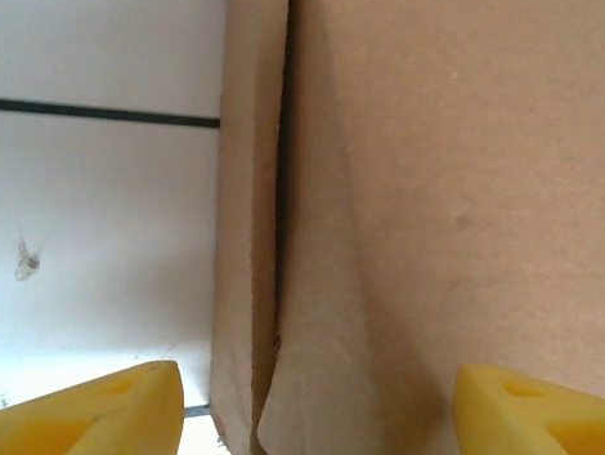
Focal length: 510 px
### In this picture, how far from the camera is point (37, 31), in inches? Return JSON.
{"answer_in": 6.0}

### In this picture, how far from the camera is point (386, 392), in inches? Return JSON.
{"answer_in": 4.1}

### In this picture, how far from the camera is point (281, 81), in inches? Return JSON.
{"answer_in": 5.3}

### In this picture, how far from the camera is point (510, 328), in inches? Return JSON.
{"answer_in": 4.7}

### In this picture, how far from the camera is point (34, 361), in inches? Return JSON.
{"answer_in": 6.3}

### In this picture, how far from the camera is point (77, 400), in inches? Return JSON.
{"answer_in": 3.0}

